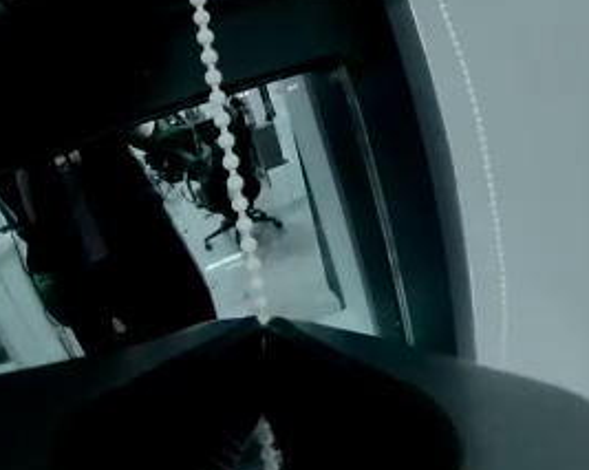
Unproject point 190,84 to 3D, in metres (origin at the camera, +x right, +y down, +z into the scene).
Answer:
(-0.092, -0.131, 0.265)

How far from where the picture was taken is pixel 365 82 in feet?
1.169

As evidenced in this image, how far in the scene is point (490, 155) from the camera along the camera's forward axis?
0.276 m

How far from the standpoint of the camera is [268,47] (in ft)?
0.910

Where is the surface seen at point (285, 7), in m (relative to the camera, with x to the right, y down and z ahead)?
(-0.005, -0.215, 0.270)

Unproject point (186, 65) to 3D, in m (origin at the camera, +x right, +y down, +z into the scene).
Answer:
(-0.095, -0.148, 0.257)

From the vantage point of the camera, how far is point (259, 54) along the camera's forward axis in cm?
27.7

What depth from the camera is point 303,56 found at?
0.951ft

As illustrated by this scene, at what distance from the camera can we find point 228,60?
27.1 centimetres

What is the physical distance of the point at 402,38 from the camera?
282mm

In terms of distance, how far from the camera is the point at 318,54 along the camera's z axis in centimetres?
29.5

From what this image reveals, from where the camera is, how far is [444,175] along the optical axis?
1.094 ft
